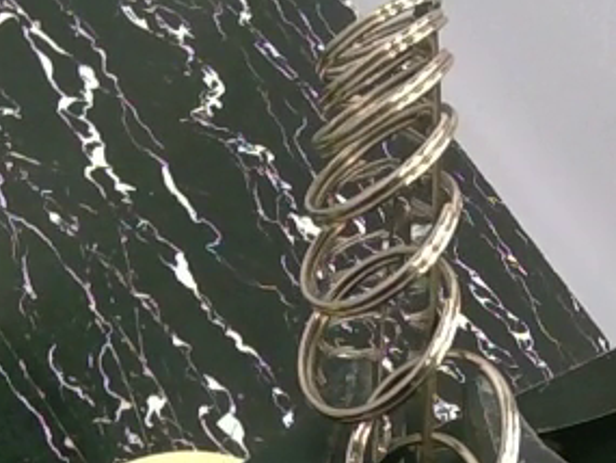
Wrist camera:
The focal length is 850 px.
the point at (509, 254) z distance from camera = 788 millimetres
the point at (519, 360) z distance from camera = 703 millimetres
the point at (277, 215) z distance from camera = 646 millimetres
the point at (290, 397) z distance from camera = 552 millimetres
